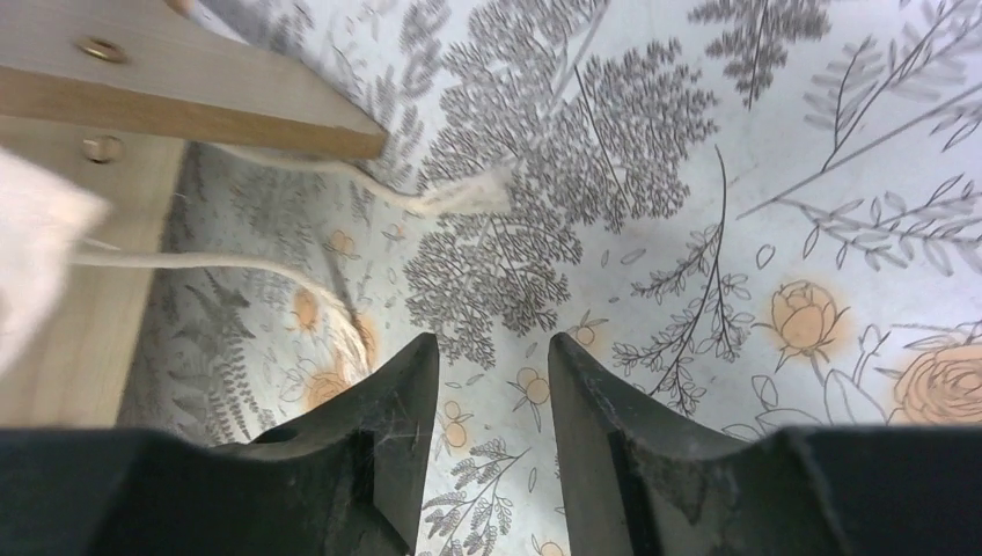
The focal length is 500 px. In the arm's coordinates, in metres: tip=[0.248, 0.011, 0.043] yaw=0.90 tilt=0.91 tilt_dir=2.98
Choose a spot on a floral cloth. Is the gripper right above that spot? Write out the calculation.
Floral cloth: at (738, 236)
Going straight down, the gripper lands at: (554, 322)
Error right in the picture ~ 0.061 m
Error up in the picture ~ 0.031 m
Picture right, in the arm's axes = (cos(yaw), sin(yaw)) = (cos(0.90), sin(0.90)) = (0.622, 0.783)
Picture up, in the arm's axes = (-sin(yaw), cos(yaw)) = (-0.783, 0.622)
Move = error right * picture right + error up * picture up = 0.061 * (0.622, 0.783) + 0.031 * (-0.783, 0.622) = (0.014, 0.067) m
Target = tip + move = (0.248, 0.011) + (0.014, 0.067) = (0.262, 0.078) m
Length of the move = sqrt(0.014**2 + 0.067**2) = 0.068 m
Lined up (within 0.02 m)? 0.068 >= 0.02, so no
